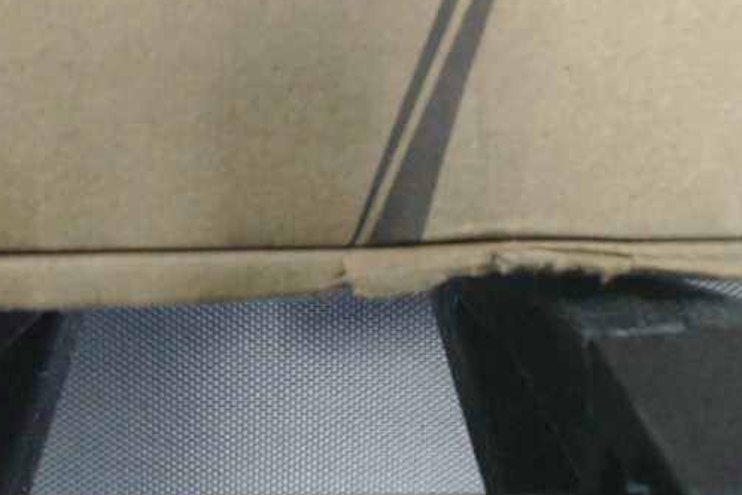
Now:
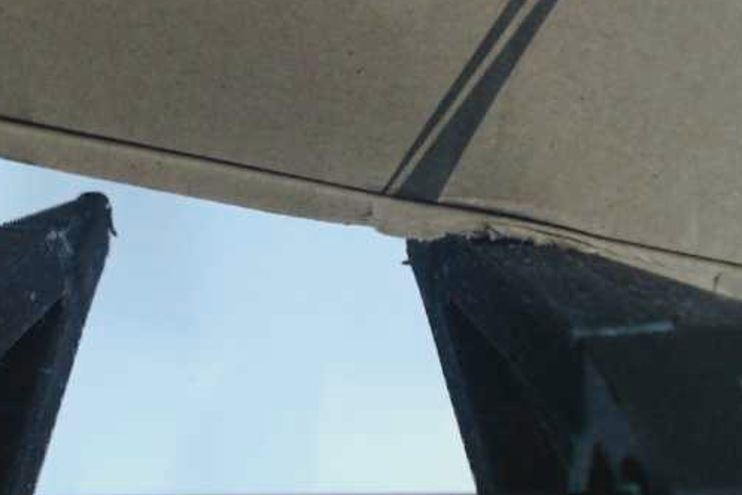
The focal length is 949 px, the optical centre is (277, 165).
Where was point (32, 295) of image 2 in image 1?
on the gripper
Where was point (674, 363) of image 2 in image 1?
on the gripper
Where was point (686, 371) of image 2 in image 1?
on the gripper
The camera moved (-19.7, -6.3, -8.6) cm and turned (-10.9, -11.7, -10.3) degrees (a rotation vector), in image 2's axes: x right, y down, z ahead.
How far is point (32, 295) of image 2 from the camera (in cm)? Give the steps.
Match in image 1: it moves with the camera, so can't triangulate
Depth ~ 12.1 cm
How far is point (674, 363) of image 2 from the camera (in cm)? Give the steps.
Match in image 1: it moves with the camera, so can't triangulate
Depth ~ 8.3 cm
